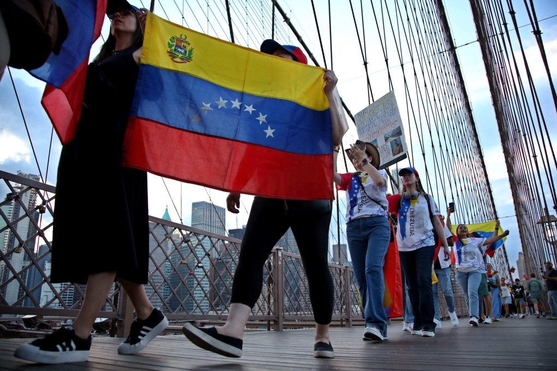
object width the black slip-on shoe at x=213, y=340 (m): 0.09
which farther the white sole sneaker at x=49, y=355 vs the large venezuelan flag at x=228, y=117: large venezuelan flag
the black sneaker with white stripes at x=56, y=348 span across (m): 0.11
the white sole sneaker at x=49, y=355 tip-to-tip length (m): 0.26
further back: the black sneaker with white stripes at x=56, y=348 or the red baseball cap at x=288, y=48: red baseball cap
